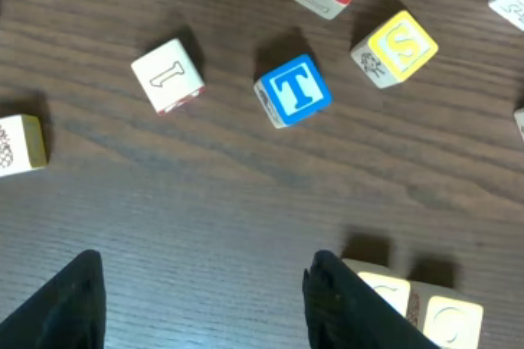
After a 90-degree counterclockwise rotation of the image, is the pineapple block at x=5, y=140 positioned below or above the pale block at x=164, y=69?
Below.
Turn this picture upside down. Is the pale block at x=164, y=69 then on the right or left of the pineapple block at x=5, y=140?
Left.
